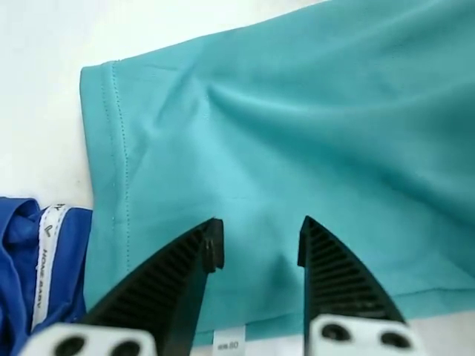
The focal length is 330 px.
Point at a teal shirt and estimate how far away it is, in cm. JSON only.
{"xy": [297, 119], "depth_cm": 16.6}
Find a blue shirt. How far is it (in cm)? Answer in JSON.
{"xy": [37, 268], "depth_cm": 16.8}
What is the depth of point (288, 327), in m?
0.145
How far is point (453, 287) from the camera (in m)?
0.136
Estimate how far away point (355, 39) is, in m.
0.171
